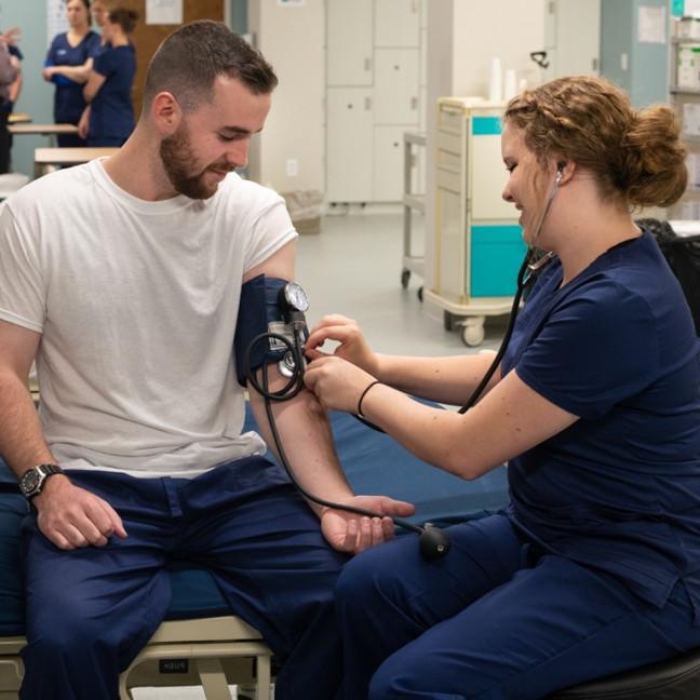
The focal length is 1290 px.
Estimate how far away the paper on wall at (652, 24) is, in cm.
789.1
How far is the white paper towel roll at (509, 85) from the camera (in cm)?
548.4
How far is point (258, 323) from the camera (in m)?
2.068
